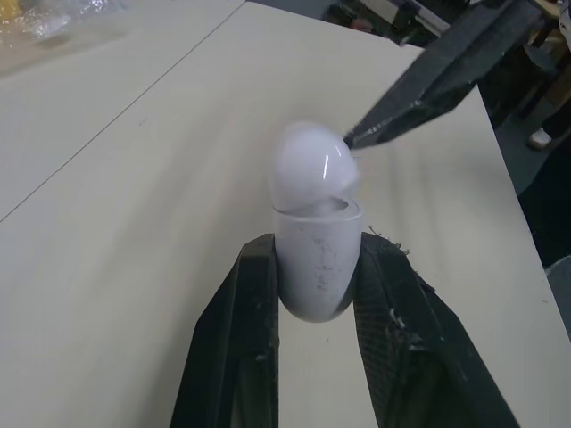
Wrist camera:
Please report the distance between the lens and the earbud case at [314, 268].
[a] 12.5 centimeters
[b] 7.4 centimeters
=> b
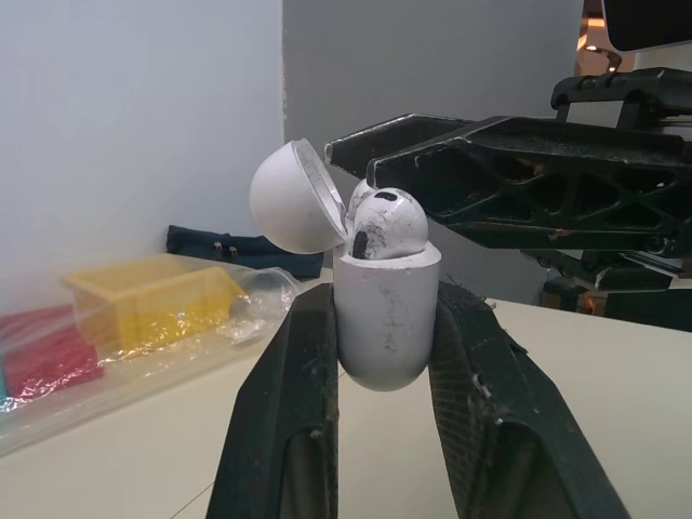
Please report the distance between the lens and the lid at [293, 195].
[a] 7.4 centimeters
[b] 3.8 centimeters
=> a
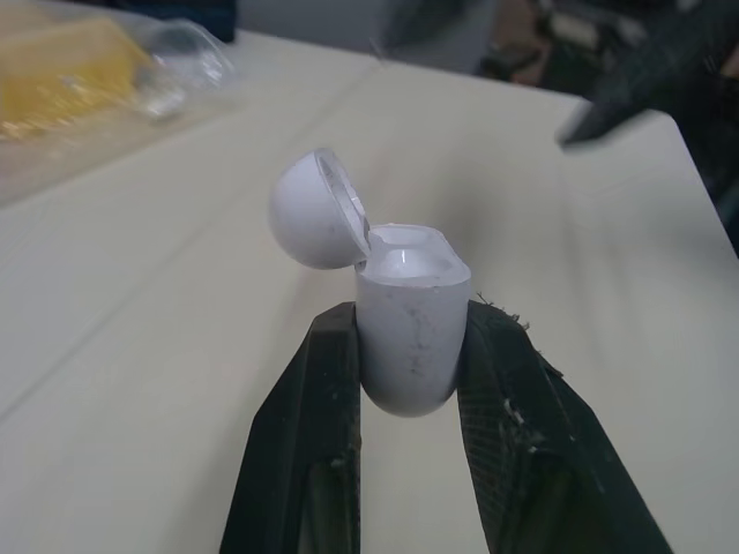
Please report the distance between the lens and the earbud case at [407, 323].
[a] 15.6 centimeters
[b] 7.4 centimeters
[c] 3.5 centimeters
[d] 1.6 centimeters
=> b
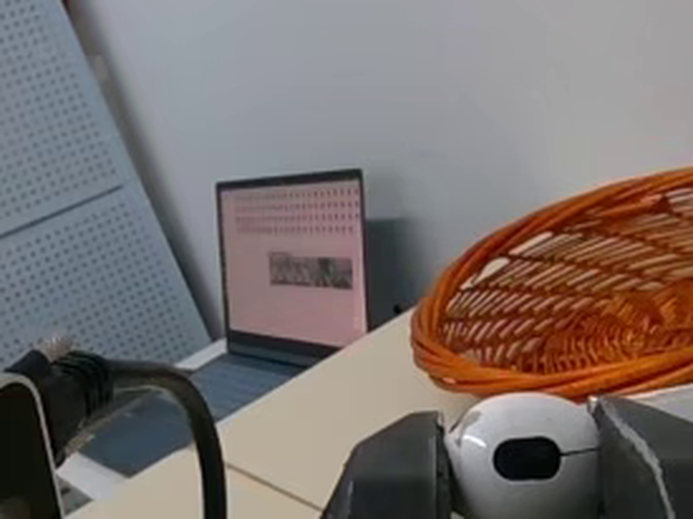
Please report the distance between the lens and the point at [258, 487].
[a] 57.7 centimeters
[b] 94.0 centimeters
=> a
